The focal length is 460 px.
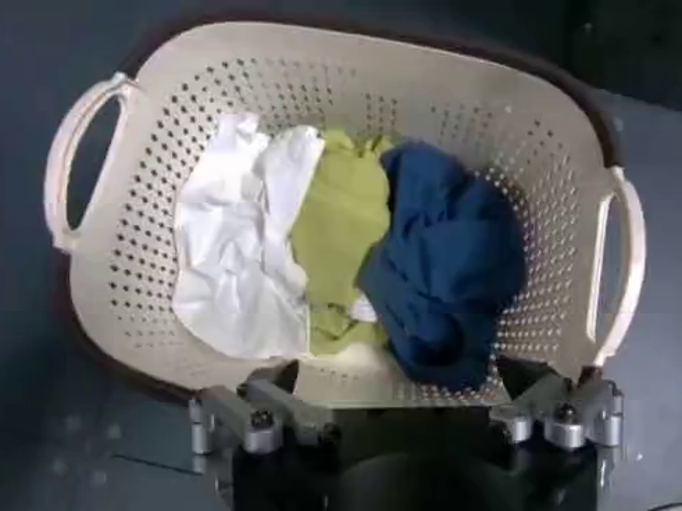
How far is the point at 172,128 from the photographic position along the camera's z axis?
1.425 ft

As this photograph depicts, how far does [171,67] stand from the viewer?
1.302 ft

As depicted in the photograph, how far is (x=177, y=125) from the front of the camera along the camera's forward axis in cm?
43.7

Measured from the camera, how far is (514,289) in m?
0.424

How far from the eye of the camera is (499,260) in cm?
42.5

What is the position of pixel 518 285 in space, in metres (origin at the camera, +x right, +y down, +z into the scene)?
(0.170, 0.028, 0.424)

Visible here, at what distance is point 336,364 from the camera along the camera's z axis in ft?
1.537

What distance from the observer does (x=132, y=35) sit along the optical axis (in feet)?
2.121

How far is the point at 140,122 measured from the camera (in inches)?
15.94

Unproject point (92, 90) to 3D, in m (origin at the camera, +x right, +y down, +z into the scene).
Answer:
(-0.189, -0.126, 0.365)

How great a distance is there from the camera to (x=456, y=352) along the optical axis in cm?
42.8

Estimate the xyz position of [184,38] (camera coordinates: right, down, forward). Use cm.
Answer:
(-13.0, -18.1, 39.2)
